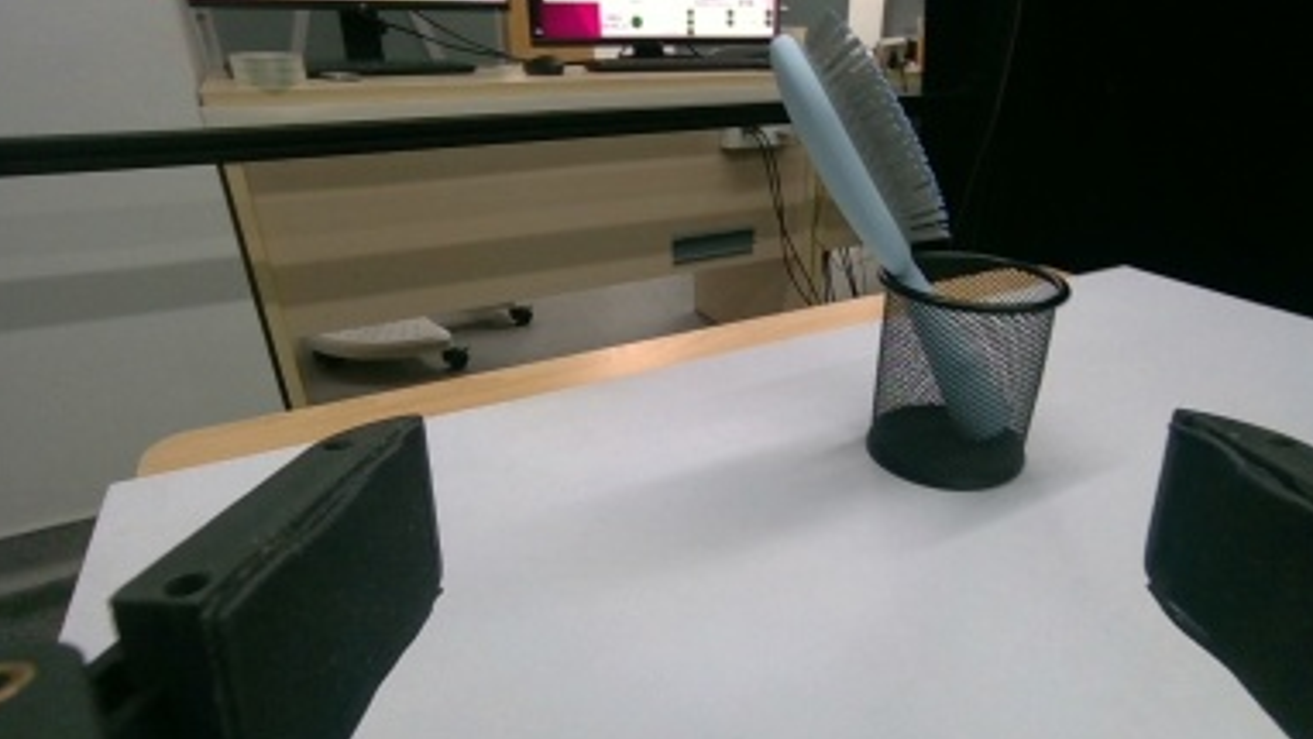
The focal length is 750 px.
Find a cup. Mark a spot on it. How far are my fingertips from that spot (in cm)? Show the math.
Where the fingertips would meet: at (776, 445), depth ≈ 11.4 cm
Cup: at (967, 331), depth ≈ 33.6 cm
Forward = object depth - fingertip depth = 33.6 - 11.4 = 22.2 cm
Right of the fingertips ≈ 10.5 cm
Down from the fingertips ≈ -3.6 cm
Straight-line distance = sqrt(forward^2 + right^2 + down^2) = sqrt(22.2^2 + 10.5^2 + (-3.6)^2) = 24.8 cm
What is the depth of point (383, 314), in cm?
141.9
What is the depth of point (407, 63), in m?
1.495
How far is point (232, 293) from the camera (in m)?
1.236
